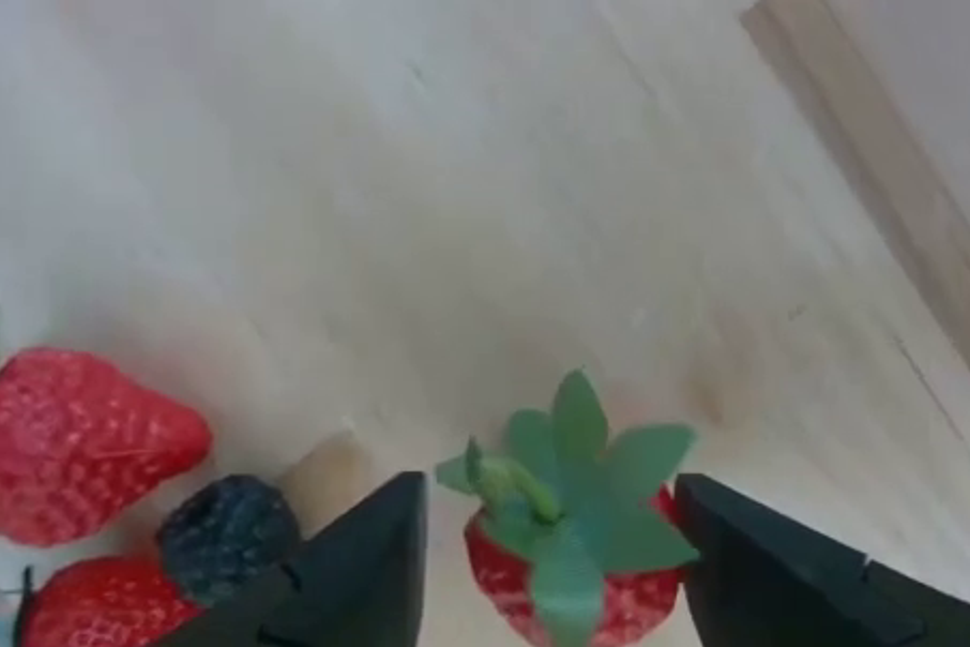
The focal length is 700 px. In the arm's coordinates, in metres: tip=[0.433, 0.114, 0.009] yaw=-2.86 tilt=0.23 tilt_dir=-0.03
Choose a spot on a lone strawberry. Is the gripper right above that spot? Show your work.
Lone strawberry: pixel (564, 560)
Going straight down, the gripper lands at: (570, 505)
Offset right in the picture: about 0.001 m
Offset up in the picture: about -0.001 m
Picture right, in the arm's axes = (cos(yaw), sin(yaw)) = (cos(-2.86), sin(-2.86)) = (-0.961, -0.278)
Picture up, in the arm's axes = (-sin(yaw), cos(yaw)) = (0.278, -0.961)
Move = offset right * picture right + offset up * picture up = 0.001 * (-0.961, -0.278) + (-0.001) * (0.278, -0.961) = (-0.001, 0.001) m
Goal = tip + move = (0.433, 0.114) + (-0.001, 0.001) = (0.432, 0.115) m
Distance to move = sqrt((-0.001)^2 + 0.001^2) = 0.001 m
Lined up (within 0.02 m)? 0.001 < 0.02, so yes
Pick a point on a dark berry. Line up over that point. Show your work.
Dark berry: pixel (230, 536)
Going straight down, the gripper lands at: (570, 505)
Offset right in the picture: about -0.055 m
Offset up in the picture: about -0.007 m
Picture right, in the arm's axes = (cos(yaw), sin(yaw)) = (cos(-2.86), sin(-2.86)) = (-0.961, -0.278)
Picture up, in the arm's axes = (-sin(yaw), cos(yaw)) = (0.278, -0.961)
Move = offset right * picture right + offset up * picture up = -0.055 * (-0.961, -0.278) + (-0.007) * (0.278, -0.961) = (0.051, 0.022) m
Goal = tip + move = (0.433, 0.114) + (0.051, 0.022) = (0.484, 0.136) m
Distance to move = sqrt(0.051^2 + 0.022^2) = 0.056 m
Already lined up (within 0.02 m)? 0.056 >= 0.02, so no
